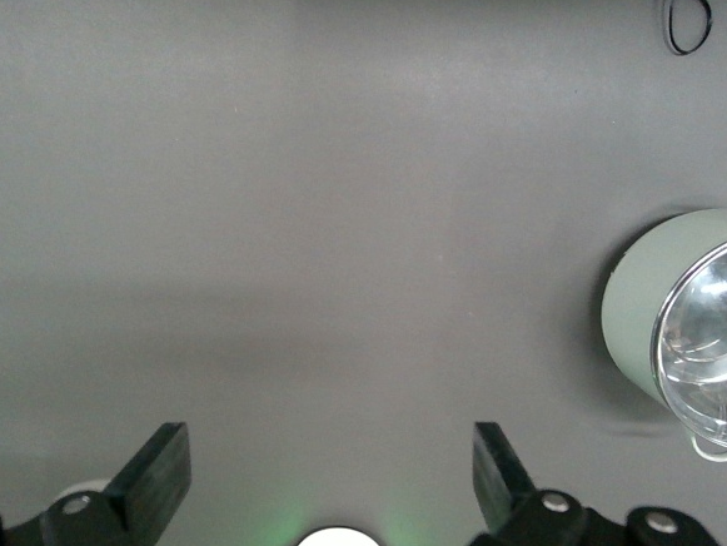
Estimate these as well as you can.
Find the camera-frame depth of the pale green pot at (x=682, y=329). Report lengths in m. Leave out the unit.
0.608
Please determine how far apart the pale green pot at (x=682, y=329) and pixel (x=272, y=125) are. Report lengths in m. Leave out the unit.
0.566
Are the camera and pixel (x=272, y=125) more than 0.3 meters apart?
Yep.
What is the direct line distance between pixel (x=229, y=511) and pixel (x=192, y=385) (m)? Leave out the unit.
0.205
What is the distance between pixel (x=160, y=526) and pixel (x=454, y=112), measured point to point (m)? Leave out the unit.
0.540
